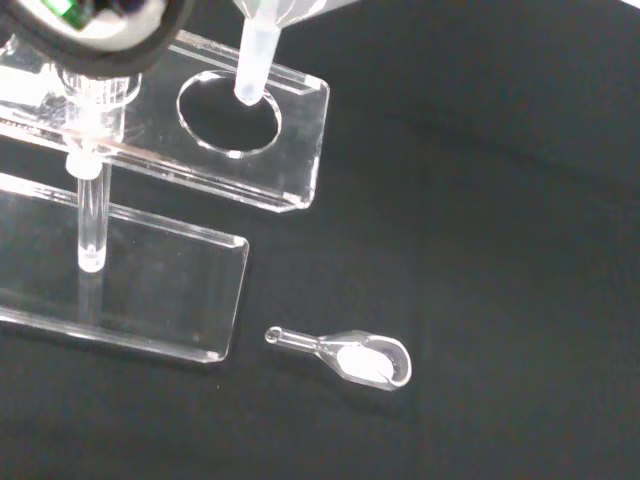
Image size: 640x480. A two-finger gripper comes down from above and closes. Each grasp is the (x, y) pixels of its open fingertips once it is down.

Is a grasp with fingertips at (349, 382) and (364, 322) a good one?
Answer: Yes

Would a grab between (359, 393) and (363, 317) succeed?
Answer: Yes

